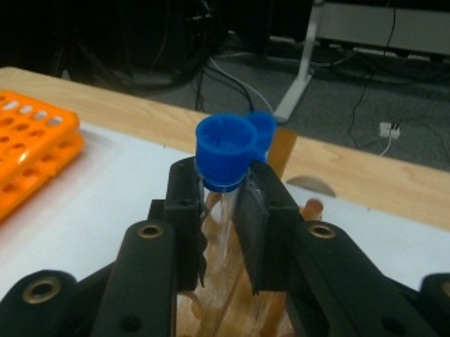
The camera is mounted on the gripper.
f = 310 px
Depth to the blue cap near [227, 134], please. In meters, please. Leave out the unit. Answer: 0.08
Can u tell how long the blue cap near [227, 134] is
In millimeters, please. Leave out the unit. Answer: 19
